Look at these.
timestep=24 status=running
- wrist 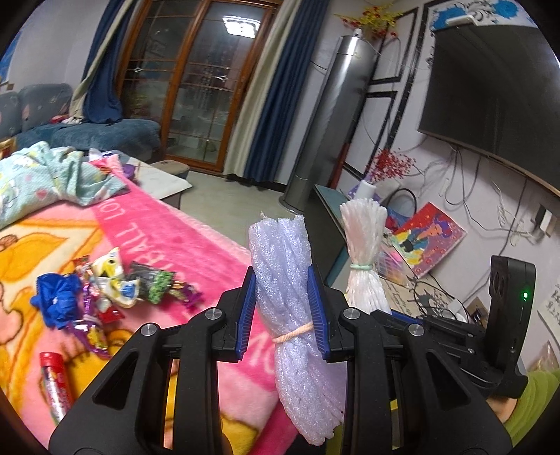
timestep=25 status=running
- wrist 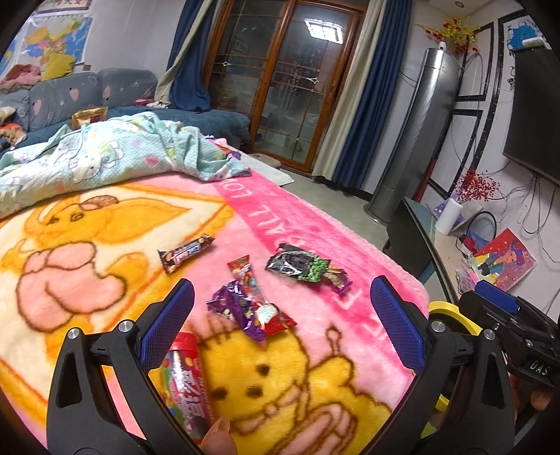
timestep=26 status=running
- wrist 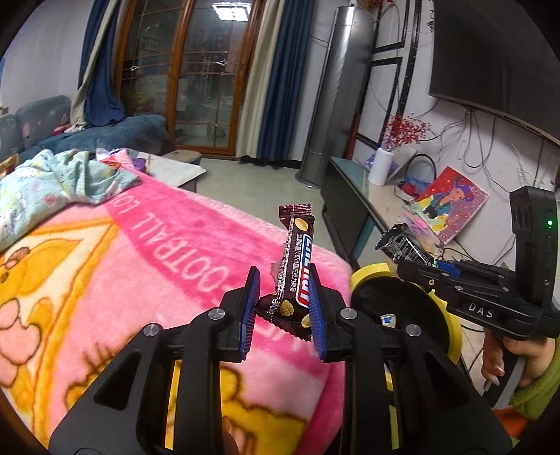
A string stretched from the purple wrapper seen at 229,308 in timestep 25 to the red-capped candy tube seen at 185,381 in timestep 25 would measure 81 mm.
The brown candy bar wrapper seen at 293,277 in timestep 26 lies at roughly 104 mm from the camera.
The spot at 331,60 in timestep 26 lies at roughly 1400 mm from the camera.
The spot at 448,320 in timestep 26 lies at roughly 299 mm from the camera.
